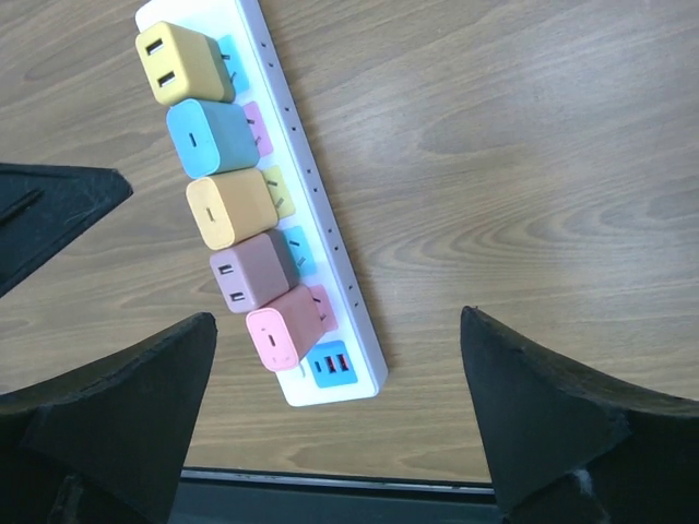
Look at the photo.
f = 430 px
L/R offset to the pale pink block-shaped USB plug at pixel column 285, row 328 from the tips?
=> left 3.5 centimeters
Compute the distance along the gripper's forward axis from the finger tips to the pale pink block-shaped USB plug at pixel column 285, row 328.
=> 5.9 centimeters
